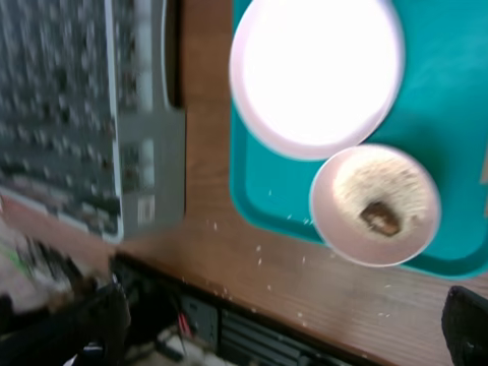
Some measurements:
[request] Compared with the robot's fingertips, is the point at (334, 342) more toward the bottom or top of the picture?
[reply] Bottom.
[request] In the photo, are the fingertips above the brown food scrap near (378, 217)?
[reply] No.
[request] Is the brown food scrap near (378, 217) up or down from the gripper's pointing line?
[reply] Down.
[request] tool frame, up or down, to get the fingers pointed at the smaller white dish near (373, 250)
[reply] Down.
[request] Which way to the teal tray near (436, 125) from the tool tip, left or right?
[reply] Right.
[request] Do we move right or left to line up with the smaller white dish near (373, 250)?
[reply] Right.
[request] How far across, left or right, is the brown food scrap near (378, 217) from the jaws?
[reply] 9.4 cm to the right.
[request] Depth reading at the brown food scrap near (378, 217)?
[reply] Around 33.1 cm.
